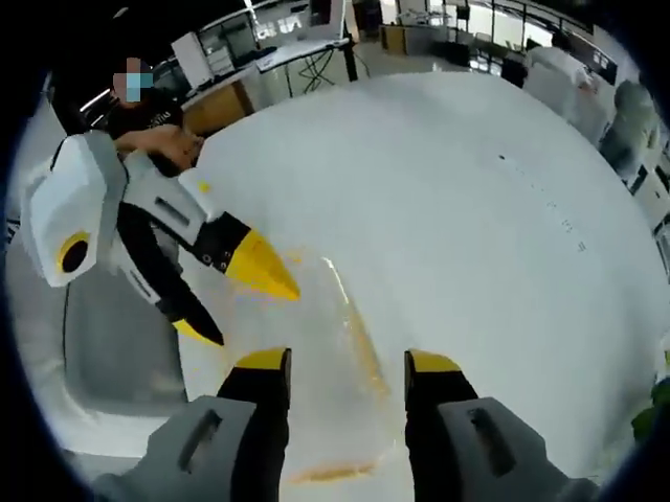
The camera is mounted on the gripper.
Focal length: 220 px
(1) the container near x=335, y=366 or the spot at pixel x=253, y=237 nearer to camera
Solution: spot at pixel x=253, y=237
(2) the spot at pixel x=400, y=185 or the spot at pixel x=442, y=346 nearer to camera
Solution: spot at pixel x=442, y=346
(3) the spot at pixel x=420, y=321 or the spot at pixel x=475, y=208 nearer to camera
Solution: spot at pixel x=420, y=321
